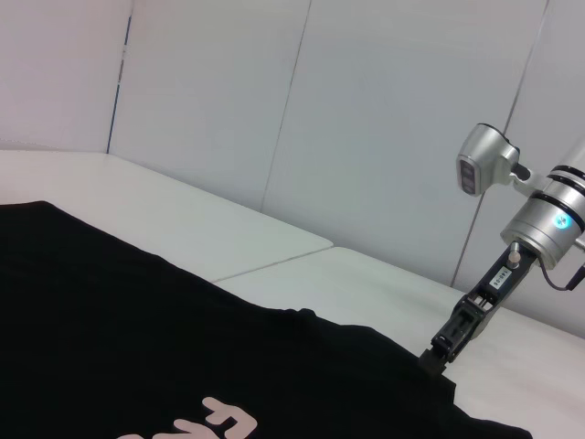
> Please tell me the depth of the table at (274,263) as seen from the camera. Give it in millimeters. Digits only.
750
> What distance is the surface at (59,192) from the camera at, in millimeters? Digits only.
808
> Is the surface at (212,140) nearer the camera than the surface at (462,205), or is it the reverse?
surface at (462,205)
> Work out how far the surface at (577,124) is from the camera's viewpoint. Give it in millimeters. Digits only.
767
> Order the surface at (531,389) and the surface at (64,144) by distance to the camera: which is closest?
surface at (531,389)
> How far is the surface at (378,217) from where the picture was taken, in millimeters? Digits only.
904
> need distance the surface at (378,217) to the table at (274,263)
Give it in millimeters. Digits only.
236
